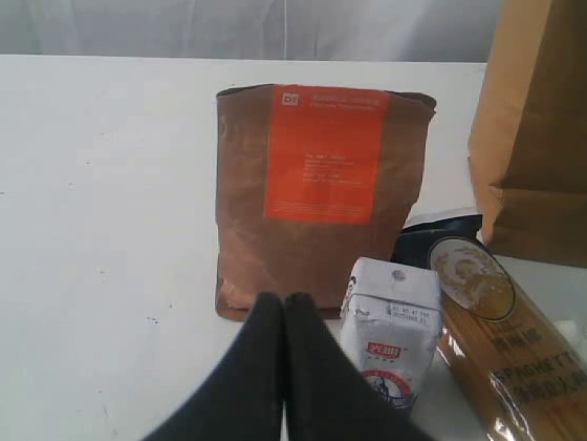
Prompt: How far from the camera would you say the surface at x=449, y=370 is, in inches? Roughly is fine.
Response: Roughly 14 inches.

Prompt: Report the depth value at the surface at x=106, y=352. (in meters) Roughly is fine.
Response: Roughly 0.34 meters.

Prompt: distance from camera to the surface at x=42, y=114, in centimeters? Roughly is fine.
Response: Roughly 57 centimeters.

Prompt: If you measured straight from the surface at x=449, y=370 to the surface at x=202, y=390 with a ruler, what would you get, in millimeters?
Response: Roughly 302 millimeters.

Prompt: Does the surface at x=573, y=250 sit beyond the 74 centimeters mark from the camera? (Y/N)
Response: N.

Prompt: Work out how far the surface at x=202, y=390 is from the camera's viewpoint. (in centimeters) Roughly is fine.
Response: Roughly 8 centimeters.

